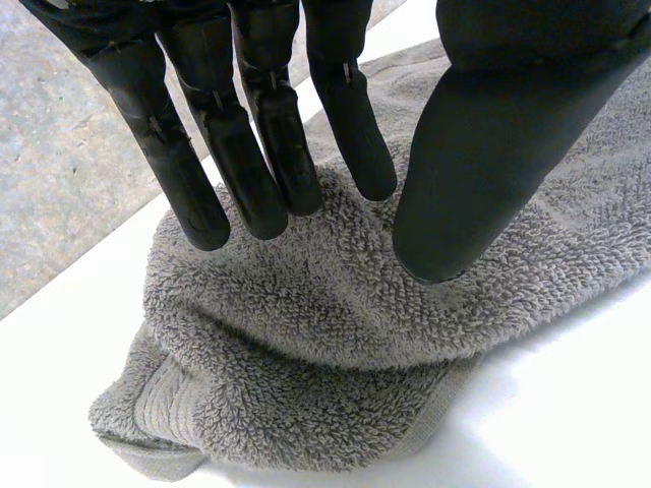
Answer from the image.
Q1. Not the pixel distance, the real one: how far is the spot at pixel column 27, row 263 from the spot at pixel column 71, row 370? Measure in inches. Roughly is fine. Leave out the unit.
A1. 9

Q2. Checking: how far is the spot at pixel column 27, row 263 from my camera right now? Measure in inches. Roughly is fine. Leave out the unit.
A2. 22

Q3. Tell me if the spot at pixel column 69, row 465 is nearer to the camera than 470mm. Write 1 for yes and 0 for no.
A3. 1

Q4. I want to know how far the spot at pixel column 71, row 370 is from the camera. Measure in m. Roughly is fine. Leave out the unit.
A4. 0.43

